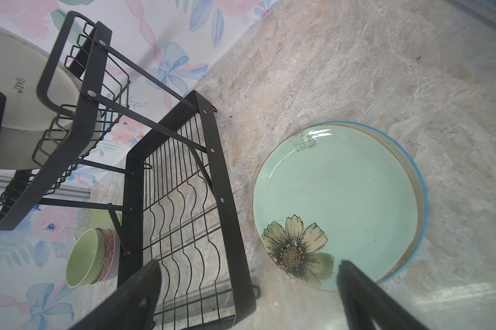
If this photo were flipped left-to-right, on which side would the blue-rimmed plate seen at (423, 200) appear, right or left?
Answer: left
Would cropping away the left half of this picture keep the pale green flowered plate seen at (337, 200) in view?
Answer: yes
